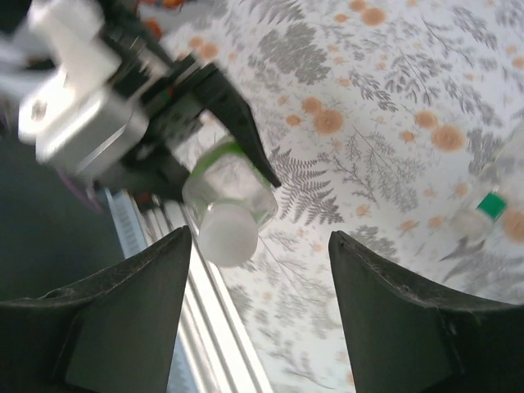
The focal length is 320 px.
- Were the two exactly the same model, which would appear tinier in this gripper's view, the small green cap at (x=494, y=205) or the white cap at (x=228, y=233)?
= the small green cap
- If this photo were printed on thin paper and viewed through the back against a light, would the white cap at (x=228, y=233) appear to the right or left of the small green cap at (x=494, y=205)?
= right
- If someone said the small green cap at (x=494, y=205) is to the right of the white cap at (x=228, y=233) in this photo, would they be wrong?
= no
- Towing the small green cap at (x=494, y=205) and the white cap at (x=228, y=233) away from the lens together, is the small green cap at (x=494, y=205) the trailing one?
= no
